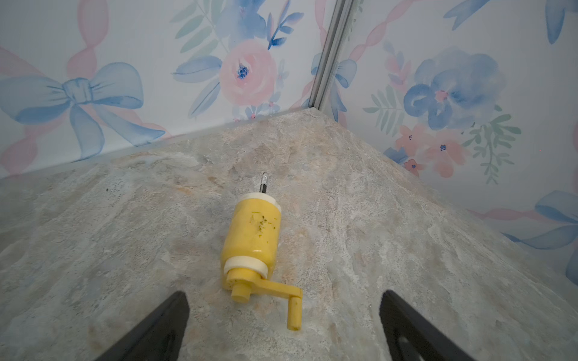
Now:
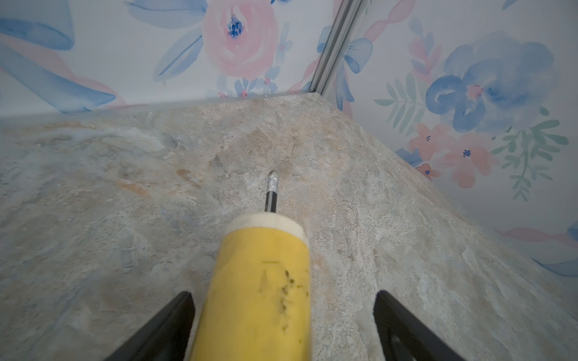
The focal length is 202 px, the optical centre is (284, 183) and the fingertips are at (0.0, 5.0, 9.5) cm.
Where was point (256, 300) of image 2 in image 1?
[248, 225]
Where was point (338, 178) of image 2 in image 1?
[325, 176]
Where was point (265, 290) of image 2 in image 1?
[252, 222]
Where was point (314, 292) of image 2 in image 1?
[298, 249]
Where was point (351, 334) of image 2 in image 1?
[322, 274]
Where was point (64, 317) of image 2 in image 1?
[158, 255]
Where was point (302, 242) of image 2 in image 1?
[274, 206]
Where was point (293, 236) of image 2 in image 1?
[269, 202]
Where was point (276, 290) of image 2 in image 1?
[257, 222]
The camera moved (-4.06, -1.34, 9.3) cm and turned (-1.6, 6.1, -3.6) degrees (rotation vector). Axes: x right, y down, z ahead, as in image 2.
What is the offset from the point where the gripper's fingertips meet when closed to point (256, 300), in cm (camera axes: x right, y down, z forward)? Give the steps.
Match in image 1: (248, 225)
Lens distortion: small
Corrected for the turn = (248, 225) rotated by (1.6, -6.1, 3.6) degrees = (223, 217)
Disparity in y = 217 − 300 = -83 px
Pixels from centre = 217 − 183 = 34 px
Depth = (focal length × move down − pixels from centre × move ahead) / disparity = (202 × (-1.34) − 34 × 9.3) / (-83) = (-270.68 − 316.2) / (-83) = -586.88 / (-83) = 7.1 cm
Right of the camera ≈ -1.0 cm
Down from the camera ≈ 3.8 cm
From the fingertips = (right, down, depth) − fingertips = (-1.0, 3.8, 7.1) − (0.0, 5.0, 9.5) = (-1.0, -1.2, -2.4) cm
If I closed now, would that point be between the fingertips? no
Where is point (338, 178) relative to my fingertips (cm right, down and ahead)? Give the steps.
Match in image 1: (325, 176)
Lens distortion: small
Corrected for the turn = (325, 176) rotated by (1.6, -6.1, 3.6) degrees = (304, 172)
Disparity in x = 304 − 338 = -34 px
Pixels from centre = 304 − 284 = 20 px
Depth = (focal length × move right − pixels from centre × move ahead) / disparity = (202 × (-4.06) − 20 × 9.3) / (-34) = (-820.12 − 186) / (-34) = -1006.12 / (-34) = 29.6 cm
Right of the camera = (x − centre x) × depth / focal length = (338 − 284) × 29.6 / 202 = 7.9 cm
Down from the camera = (y − centre y) × depth / focal length = (178 − 183) × 29.6 / 202 = -0.7 cm
From the fingertips = (right, down, depth) − fingertips = (7.9, -0.7, 29.6) − (0.0, 5.0, 9.5) = (7.9, -5.7, 20.1) cm
If I closed now, would that point be between the fingertips? no
